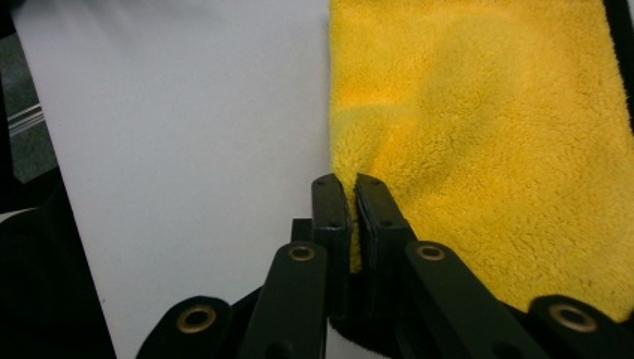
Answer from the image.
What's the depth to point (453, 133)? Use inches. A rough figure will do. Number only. 5
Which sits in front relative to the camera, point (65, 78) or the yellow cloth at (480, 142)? yellow cloth at (480, 142)
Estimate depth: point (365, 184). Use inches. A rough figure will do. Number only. 4
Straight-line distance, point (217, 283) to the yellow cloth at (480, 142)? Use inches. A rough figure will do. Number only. 5
